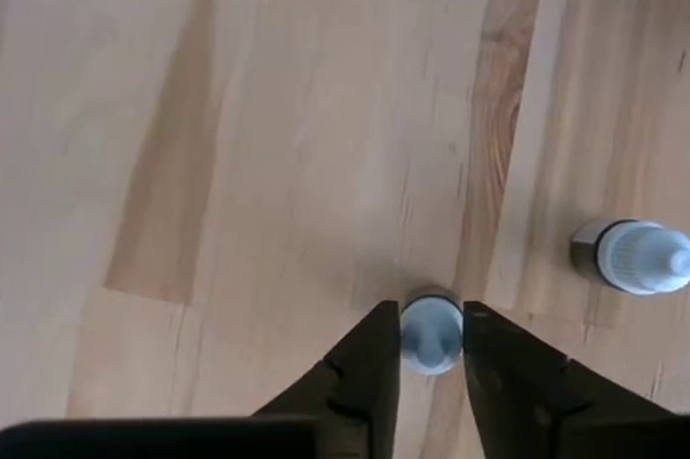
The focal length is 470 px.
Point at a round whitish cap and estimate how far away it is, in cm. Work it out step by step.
Pixel: (649, 260)
Edge pixels: (649, 223), (649, 294)
Apparent span = 294 − 223 = 71 px
True span ≈ 1.6 cm
Depth = focal length × true span ÷ apparent span = 470 × 1.6 ÷ 71 = 10.6 cm
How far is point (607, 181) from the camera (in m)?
0.139
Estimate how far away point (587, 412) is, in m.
0.058
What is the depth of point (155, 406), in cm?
15.4
